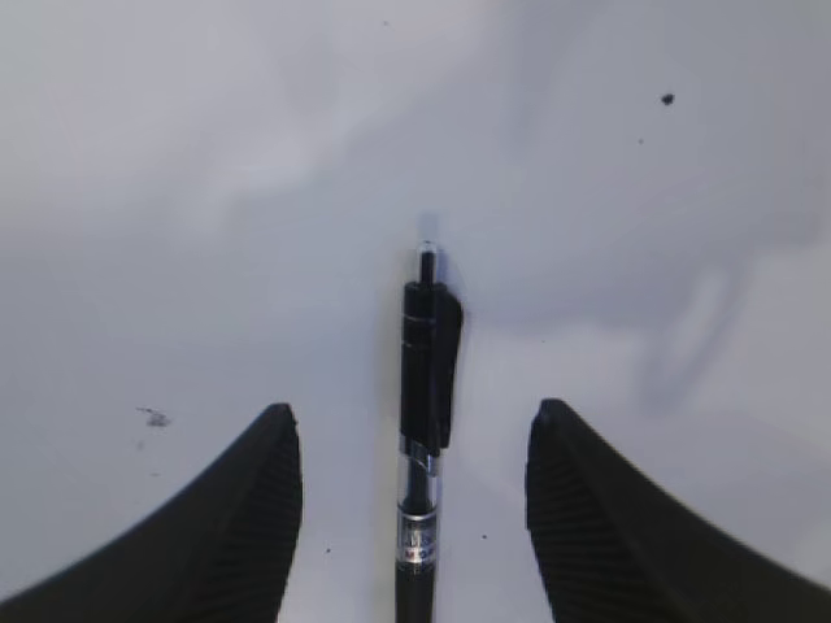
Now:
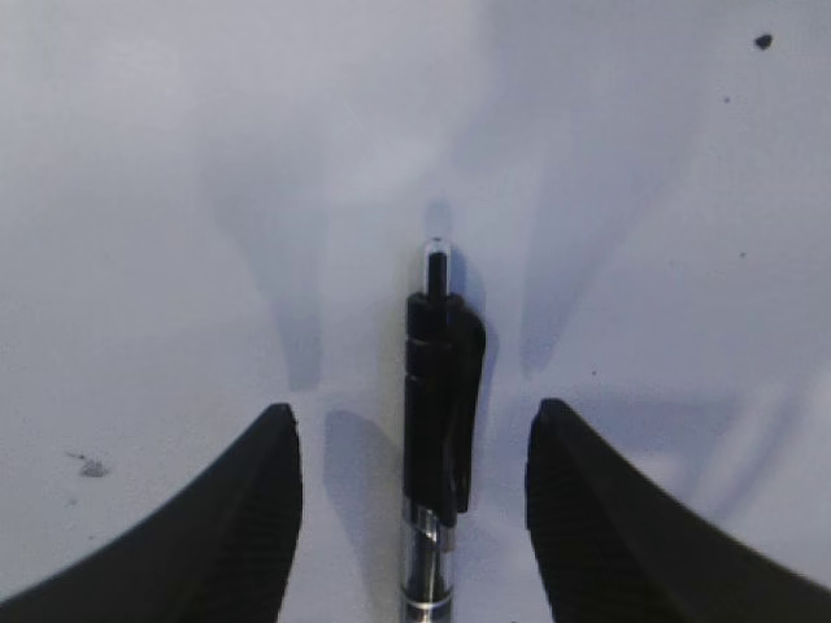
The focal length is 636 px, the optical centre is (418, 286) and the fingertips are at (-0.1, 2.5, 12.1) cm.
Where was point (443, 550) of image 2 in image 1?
[431, 475]
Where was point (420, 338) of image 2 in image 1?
[413, 315]
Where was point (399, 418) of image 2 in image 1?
[397, 374]
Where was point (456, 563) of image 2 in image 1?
[441, 484]
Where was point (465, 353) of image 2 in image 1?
[447, 326]
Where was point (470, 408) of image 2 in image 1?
[451, 366]
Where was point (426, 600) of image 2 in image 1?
[418, 513]
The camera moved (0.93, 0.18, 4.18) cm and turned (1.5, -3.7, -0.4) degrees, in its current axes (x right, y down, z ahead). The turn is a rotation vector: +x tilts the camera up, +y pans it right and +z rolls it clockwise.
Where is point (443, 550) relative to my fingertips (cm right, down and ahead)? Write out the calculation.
Match in image 1: (431, 475)
Lens distortion: small
Without the rotation = (431, 475) rotated by (-1.5, 3.7, 0.4) degrees = (471, 494)
Disparity in y = 494 - 550 = -56 px
Pixels from centre = 494 - 286 = 208 px
Depth = (focal length * move down - pixels from centre * move ahead) / disparity = (636 * 0.18 - 208 * 4.18) / (-56) = (114.48 - 869.44) / (-56) = -754.96 / (-56) = 13.5 cm
Right of the camera = (x - centre x) * depth / focal length = (443 - 418) * 13.5 / 636 = 0.5 cm
Down from the camera = (y - centre y) * depth / focal length = (550 - 286) * 13.5 / 636 = 5.6 cm
From the fingertips = (right, down, depth) - fingertips = (0.5, 5.6, 13.5) - (-0.1, 2.5, 12.1) = (0.6, 3.1, 1.4) cm
Would the fingertips close on that exact spot? no
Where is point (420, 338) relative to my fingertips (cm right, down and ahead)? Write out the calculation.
Match in image 1: (413, 315)
Lens distortion: small
Without the rotation = (413, 315) rotated by (-1.5, 3.7, 0.4) degrees = (454, 332)
Disparity in x = 454 - 420 = 34 px
Pixels from centre = 454 - 418 = 36 px
Depth = (focal length * move right - pixels from centre * move ahead) / disparity = (636 * 0.93 - 36 * 4.18) / 34 = (591.48 - 150.48) / 34 = 441 / 34 = 13.0 cm
Right of the camera = (x - centre x) * depth / focal length = (420 - 418) * 13.0 / 636 = 0.0 cm
Down from the camera = (y - centre y) * depth / focal length = (338 - 286) * 13.0 / 636 = 1.1 cm
From the fingertips = (right, down, depth) - fingertips = (0.0, 1.1, 13.0) - (-0.1, 2.5, 12.1) = (0.1, -1.4, 0.9) cm
Would the fingertips close on that exact spot? maybe
